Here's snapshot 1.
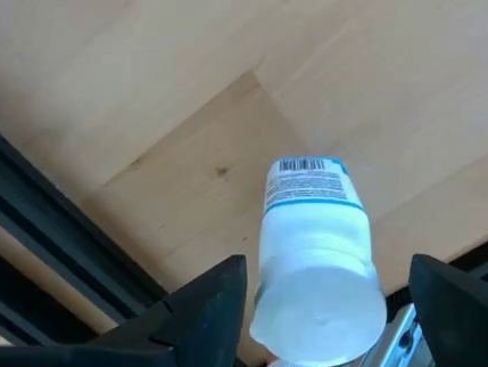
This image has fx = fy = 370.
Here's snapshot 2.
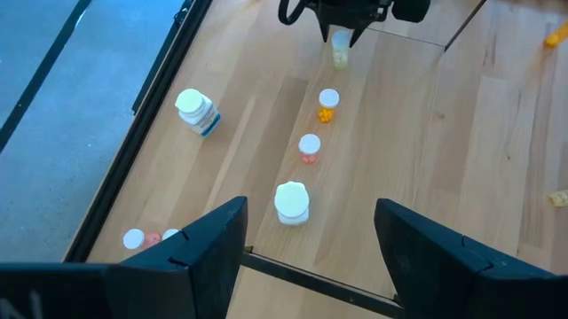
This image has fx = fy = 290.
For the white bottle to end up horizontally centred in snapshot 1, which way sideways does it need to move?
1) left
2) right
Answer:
1
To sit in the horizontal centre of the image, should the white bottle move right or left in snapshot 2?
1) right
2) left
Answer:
1
